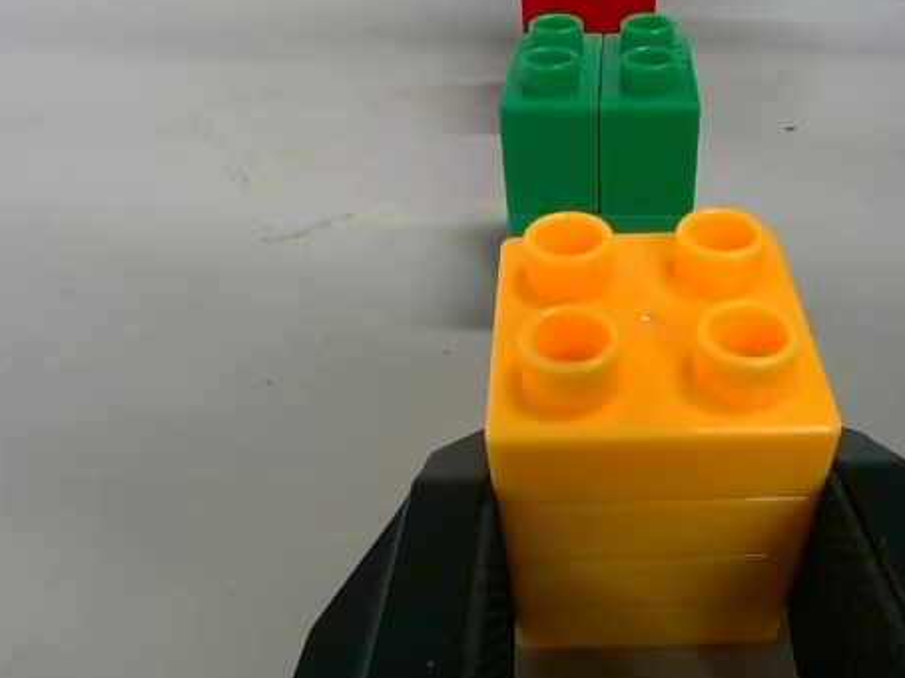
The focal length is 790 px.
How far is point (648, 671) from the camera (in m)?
0.087
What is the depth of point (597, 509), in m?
0.078
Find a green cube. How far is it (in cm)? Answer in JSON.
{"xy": [551, 104], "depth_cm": 12.2}
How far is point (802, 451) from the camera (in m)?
0.073
